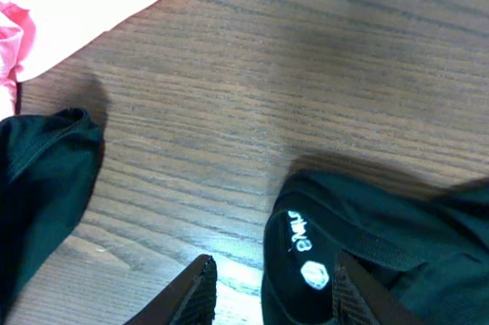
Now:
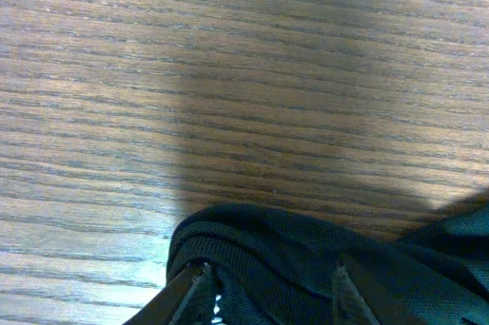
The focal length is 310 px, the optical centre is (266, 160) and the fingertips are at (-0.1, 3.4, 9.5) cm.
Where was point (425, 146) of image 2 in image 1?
[453, 142]
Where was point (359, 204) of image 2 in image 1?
[405, 176]
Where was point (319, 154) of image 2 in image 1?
[381, 140]
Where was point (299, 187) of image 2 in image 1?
[366, 160]
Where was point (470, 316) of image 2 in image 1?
[464, 252]
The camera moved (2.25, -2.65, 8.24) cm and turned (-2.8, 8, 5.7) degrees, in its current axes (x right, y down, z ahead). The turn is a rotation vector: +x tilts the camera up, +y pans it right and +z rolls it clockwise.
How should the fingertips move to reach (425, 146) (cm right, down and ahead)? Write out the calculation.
Match in image 1: (453, 142)
Lens distortion: small
With the camera's turn undone = (453, 142) rotated by (2.8, -8, -5.7) degrees = (396, 113)
Parallax in y = 113 - 146 = -33 px
Pixels from centre = 113 - 160 = -47 px
Depth = (focal length * move down - pixels from centre * move ahead) / parallax = (310 * (-2.65) - (-47) * 8.24) / (-33) = (-821.5 - (-387.28)) / (-33) = -434.22 / (-33) = 13.2 cm
Right of the camera = (x - centre x) * depth / focal length = (425 - 266) * 13.2 / 310 = 6.8 cm
Down from the camera = (y - centre y) * depth / focal length = (146 - 160) * 13.2 / 310 = -0.6 cm
From the fingertips = (right, down, depth) - fingertips = (6.8, -0.6, 13.2) - (-0.1, 3.4, 9.5) = (6.9, -4.0, 3.7) cm
Would the fingertips close on that exact spot? no
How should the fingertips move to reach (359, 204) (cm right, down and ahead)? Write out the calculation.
Match in image 1: (405, 176)
Lens distortion: small
With the camera's turn undone = (405, 176) rotated by (2.8, -8, -5.7) degrees = (356, 149)
Parallax in y = 149 - 204 = -55 px
Pixels from centre = 149 - 160 = -11 px
Depth = (focal length * move down - pixels from centre * move ahead) / parallax = (310 * (-2.65) - (-11) * 8.24) / (-55) = (-821.5 - (-90.64)) / (-55) = -730.86 / (-55) = 13.3 cm
Right of the camera = (x - centre x) * depth / focal length = (359 - 266) * 13.3 / 310 = 4.0 cm
Down from the camera = (y - centre y) * depth / focal length = (204 - 160) * 13.3 / 310 = 1.9 cm
From the fingertips = (right, down, depth) - fingertips = (4.0, 1.9, 13.3) - (-0.1, 3.4, 9.5) = (4.1, -1.5, 3.8) cm
Would the fingertips close on that exact spot? no
